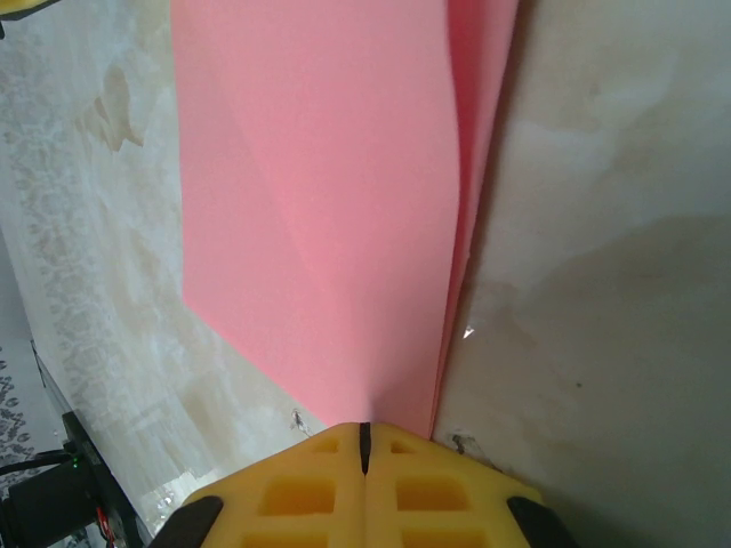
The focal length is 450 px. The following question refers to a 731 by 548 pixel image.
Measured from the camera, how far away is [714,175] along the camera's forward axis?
43 millimetres

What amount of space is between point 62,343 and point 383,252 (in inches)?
17.26

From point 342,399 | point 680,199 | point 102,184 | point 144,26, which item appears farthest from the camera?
point 102,184

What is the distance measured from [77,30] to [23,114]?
15.5 centimetres

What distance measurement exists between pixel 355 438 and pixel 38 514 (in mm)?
437

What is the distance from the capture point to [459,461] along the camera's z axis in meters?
0.073

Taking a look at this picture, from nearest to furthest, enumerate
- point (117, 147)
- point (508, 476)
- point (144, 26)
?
point (508, 476), point (144, 26), point (117, 147)

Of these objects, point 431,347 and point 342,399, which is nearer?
point 431,347

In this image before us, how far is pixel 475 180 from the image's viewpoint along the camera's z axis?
6.1 centimetres

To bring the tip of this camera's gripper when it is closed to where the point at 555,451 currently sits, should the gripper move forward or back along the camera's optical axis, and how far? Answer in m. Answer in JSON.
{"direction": "back", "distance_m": 0.030}

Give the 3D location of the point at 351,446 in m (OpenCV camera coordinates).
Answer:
(-0.003, 0.030, 0.079)

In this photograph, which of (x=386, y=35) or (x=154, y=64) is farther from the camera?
(x=154, y=64)

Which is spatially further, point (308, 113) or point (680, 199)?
point (308, 113)

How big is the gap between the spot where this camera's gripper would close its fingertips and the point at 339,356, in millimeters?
20

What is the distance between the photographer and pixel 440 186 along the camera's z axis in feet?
0.215

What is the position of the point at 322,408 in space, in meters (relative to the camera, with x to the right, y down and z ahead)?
(-0.010, 0.031, 0.107)

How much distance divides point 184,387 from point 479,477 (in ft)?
0.472

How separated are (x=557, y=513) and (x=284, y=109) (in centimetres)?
8.4

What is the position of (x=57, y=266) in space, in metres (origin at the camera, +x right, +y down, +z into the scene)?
(-0.224, -0.009, 0.323)

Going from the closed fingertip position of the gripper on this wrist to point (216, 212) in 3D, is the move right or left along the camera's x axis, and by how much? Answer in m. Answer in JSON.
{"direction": "left", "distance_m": 0.041}

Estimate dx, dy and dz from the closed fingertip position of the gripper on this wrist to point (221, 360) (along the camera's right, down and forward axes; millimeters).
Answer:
(-47, -9, 51)

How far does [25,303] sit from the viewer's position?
558mm

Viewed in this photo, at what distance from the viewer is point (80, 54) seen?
170 mm

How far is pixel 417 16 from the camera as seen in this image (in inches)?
2.40

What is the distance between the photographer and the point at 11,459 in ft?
2.127

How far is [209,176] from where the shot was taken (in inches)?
4.63

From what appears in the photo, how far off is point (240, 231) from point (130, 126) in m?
0.073
